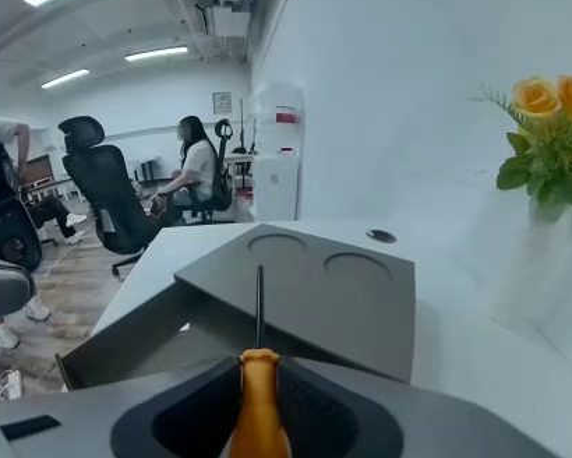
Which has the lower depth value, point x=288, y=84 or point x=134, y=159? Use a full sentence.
Comparing how far point x=288, y=84 and point x=134, y=159 are from the camera, the nearer is point x=288, y=84.

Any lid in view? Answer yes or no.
yes

